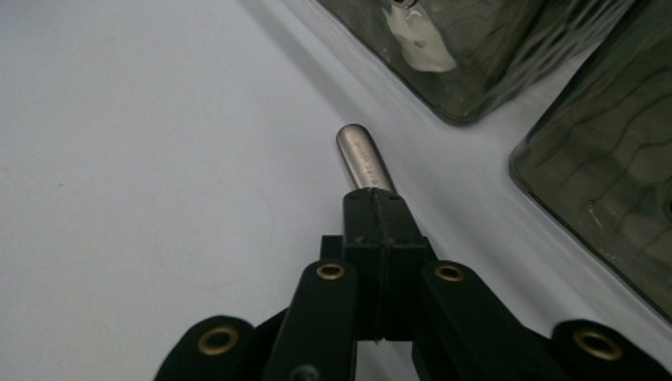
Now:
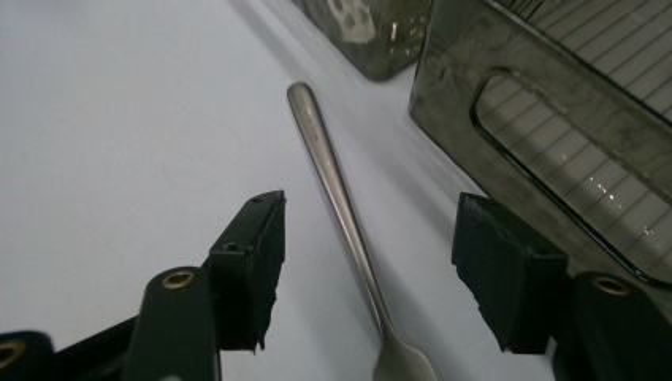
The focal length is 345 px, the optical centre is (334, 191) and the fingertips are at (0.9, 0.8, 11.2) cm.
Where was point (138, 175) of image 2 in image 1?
[118, 259]
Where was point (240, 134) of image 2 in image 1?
[270, 196]
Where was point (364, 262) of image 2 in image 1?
out of view
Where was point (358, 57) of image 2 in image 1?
[432, 93]
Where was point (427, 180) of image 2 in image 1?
[549, 274]
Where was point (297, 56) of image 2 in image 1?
[344, 85]
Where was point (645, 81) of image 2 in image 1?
out of view
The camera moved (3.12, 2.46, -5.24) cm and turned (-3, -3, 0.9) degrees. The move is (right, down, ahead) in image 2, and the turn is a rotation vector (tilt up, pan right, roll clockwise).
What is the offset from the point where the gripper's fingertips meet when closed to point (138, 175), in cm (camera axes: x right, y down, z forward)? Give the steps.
Match in image 1: (118, 259)
Lens distortion: small
With the camera's turn undone = (118, 259) rotated by (3, 3, -0.9) degrees = (145, 242)
Shift in y = 242 − 175 = 67 px
Pixels from centre = 242 − 191 = 51 px
Depth = (focal length × move down − pixels from centre × move ahead) / shift = (345 × 2.46 − 51 × (-5.24)) / 67 = (848.7 − (-267.24)) / 67 = 1115.94 / 67 = 16.7 cm
Right of the camera = (x − centre x) × depth / focal length = (138 − 334) × 16.7 / 345 = -9.5 cm
Down from the camera = (y − centre y) × depth / focal length = (175 − 191) × 16.7 / 345 = -0.8 cm
From the fingertips = (right, down, depth) − fingertips = (-9.5, -0.8, 16.7) − (0.9, 0.8, 11.2) = (-10.4, -1.6, 5.5) cm
Between the fingers? no
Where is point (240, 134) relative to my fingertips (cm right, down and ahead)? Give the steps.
Match in image 1: (270, 196)
Lens distortion: small
With the camera's turn undone = (270, 196) rotated by (3, 3, -0.9) degrees = (288, 179)
Shift in x = 288 − 240 = 48 px
Pixels from centre = 288 − 334 = -46 px
Depth = (focal length × move right − pixels from centre × move ahead) / shift = (345 × 3.12 − (-46) × (-5.24)) / 48 = (1076.4 − 241.04) / 48 = 835.36 / 48 = 17.4 cm
Right of the camera = (x − centre x) × depth / focal length = (240 − 334) × 17.4 / 345 = -4.7 cm
Down from the camera = (y − centre y) × depth / focal length = (134 − 191) × 17.4 / 345 = -2.9 cm
From the fingertips = (right, down, depth) − fingertips = (-4.7, -2.9, 17.4) − (0.9, 0.8, 11.2) = (-5.6, -3.7, 6.2) cm
Between the fingers? no
